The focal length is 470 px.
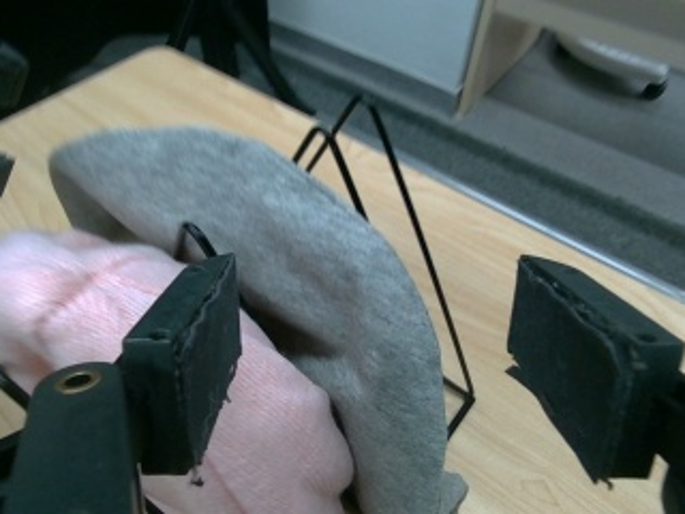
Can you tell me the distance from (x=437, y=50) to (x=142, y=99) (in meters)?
1.08

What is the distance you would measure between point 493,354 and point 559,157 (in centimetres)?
119.3

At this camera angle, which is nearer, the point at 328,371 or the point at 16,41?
the point at 328,371

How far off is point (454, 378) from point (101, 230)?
0.736ft

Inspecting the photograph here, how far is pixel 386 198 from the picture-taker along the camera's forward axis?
402mm

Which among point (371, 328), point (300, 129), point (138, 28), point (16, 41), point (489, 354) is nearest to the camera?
point (371, 328)

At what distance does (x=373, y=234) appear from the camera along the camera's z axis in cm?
15.1

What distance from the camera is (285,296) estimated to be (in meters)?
0.16

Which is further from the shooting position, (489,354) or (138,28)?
(138,28)

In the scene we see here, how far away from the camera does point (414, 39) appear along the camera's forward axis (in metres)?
1.37

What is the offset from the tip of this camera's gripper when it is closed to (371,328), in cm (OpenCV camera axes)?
(0.2, 1.6, 3.6)

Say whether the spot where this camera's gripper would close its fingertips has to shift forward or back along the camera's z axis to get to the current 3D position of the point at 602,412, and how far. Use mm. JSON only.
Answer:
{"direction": "back", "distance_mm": 40}

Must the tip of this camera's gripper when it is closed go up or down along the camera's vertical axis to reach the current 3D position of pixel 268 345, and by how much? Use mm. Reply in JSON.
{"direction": "down", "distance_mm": 21}

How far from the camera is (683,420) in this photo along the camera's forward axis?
0.07 m

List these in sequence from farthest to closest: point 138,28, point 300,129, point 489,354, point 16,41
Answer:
point 138,28
point 16,41
point 300,129
point 489,354

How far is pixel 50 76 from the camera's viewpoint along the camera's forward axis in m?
1.41

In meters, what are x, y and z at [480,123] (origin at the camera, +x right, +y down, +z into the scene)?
(0.420, -0.408, 1.423)

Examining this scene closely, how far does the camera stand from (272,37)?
1706 millimetres

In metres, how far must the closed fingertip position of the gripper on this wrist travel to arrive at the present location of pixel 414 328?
0.04

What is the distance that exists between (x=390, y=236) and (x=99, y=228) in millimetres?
235

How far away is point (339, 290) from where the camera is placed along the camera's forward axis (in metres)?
0.15

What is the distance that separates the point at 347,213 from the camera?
0.15 meters

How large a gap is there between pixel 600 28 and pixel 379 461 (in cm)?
125.9

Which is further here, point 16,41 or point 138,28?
point 138,28

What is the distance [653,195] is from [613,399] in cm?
142.2

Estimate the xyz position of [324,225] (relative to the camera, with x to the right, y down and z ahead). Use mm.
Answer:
(-6, -10, 150)

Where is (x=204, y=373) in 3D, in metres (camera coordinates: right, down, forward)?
(-0.023, 0.019, 0.076)
